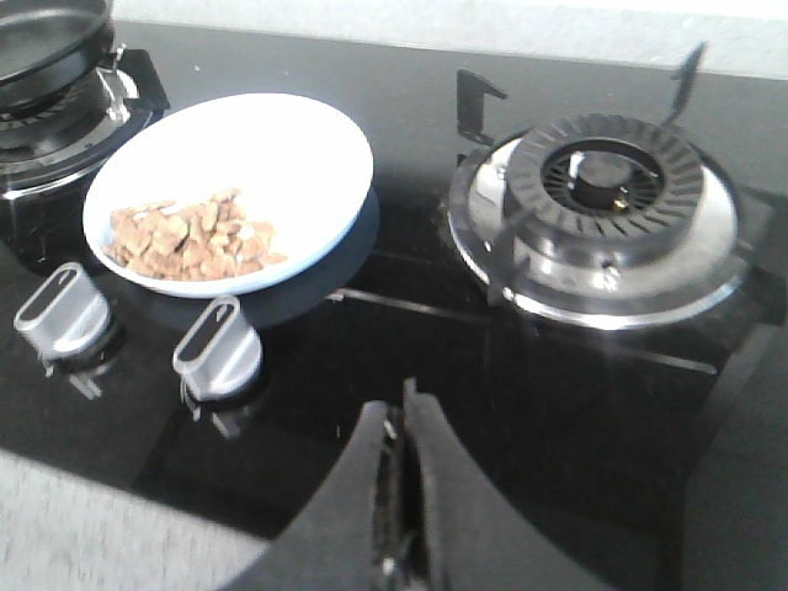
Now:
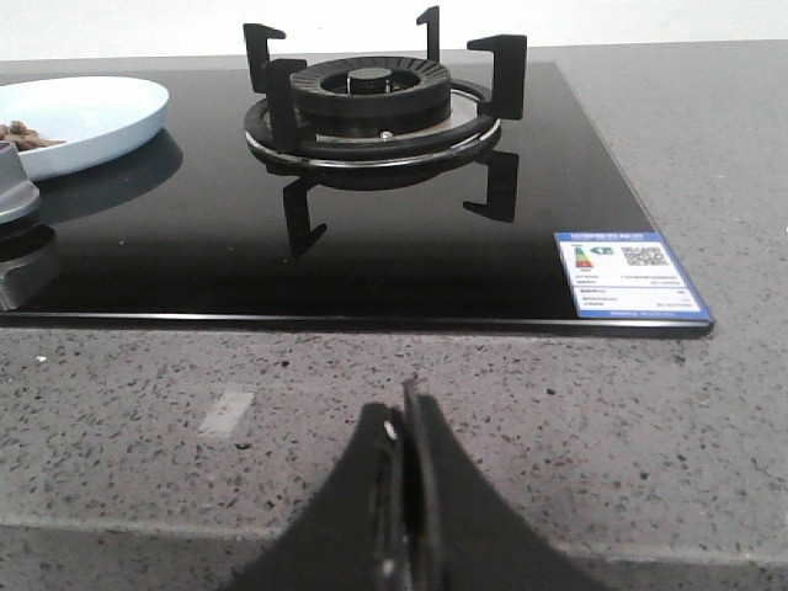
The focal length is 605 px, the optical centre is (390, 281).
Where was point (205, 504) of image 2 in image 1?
out of view
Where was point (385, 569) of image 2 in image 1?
on the gripper
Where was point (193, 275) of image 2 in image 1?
hidden
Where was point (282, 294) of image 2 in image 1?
hidden
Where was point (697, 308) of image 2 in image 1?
out of view
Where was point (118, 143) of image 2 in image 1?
[325, 247]
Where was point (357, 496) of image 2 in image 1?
on the gripper
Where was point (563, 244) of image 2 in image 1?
out of view
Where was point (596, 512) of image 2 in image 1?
out of view
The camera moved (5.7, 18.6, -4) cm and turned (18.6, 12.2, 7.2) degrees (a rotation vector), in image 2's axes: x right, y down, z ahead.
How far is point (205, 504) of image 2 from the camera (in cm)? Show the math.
Same point in image 1: out of view, so can't triangulate
Depth ≈ 16.8 cm
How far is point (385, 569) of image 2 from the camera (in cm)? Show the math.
Same point in image 1: it moves with the camera, so can't triangulate
Depth ≈ 6.7 cm
